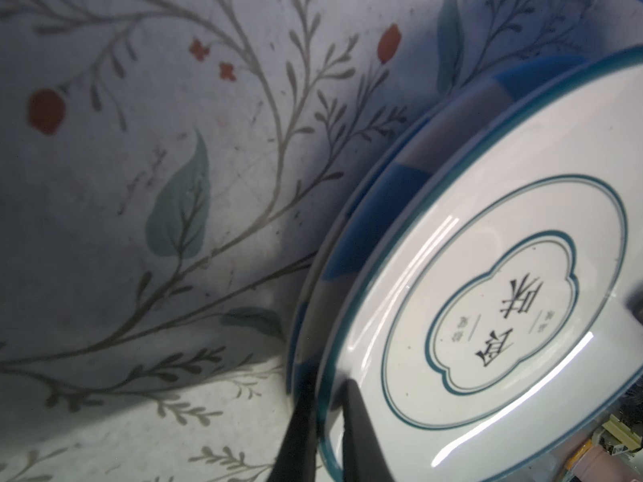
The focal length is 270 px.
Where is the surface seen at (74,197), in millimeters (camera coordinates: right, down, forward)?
(-56, -9, 62)

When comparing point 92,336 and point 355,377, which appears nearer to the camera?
point 92,336

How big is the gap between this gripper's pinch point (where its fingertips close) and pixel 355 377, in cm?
1.2

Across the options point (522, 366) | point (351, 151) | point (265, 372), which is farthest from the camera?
point (522, 366)

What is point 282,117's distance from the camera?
74 millimetres

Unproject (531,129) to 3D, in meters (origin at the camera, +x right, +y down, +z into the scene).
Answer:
(0.057, -0.028, 0.071)

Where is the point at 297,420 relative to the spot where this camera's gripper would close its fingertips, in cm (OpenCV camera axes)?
(-0.8, -0.5, -1.9)

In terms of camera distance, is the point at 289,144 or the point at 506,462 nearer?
the point at 289,144

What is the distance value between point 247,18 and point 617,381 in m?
0.262

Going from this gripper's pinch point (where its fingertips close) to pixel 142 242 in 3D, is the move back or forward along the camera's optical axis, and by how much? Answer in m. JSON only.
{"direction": "back", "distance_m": 0.022}

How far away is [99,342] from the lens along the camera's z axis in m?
0.077

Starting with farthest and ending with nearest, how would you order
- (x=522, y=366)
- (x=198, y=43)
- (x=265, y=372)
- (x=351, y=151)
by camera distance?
(x=522, y=366) → (x=265, y=372) → (x=351, y=151) → (x=198, y=43)

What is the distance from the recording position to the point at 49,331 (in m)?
0.071

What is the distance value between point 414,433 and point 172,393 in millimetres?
117

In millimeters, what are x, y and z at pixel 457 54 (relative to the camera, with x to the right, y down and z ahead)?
(45, -57, 88)

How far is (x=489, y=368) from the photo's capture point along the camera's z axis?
0.141m

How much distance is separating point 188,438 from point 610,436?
0.840 metres

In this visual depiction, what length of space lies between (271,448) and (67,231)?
11.7 centimetres

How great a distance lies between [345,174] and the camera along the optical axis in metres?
0.088

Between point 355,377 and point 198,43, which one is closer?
point 198,43

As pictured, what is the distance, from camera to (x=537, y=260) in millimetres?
115

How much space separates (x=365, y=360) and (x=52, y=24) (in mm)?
112

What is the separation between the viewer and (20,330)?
6.8 centimetres

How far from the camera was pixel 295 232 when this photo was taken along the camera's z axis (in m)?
0.089

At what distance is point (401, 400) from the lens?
12.4 centimetres

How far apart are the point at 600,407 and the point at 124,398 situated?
10.31 inches

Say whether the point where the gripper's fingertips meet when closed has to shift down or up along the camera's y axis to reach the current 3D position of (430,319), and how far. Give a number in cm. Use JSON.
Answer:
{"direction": "up", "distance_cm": 2.1}
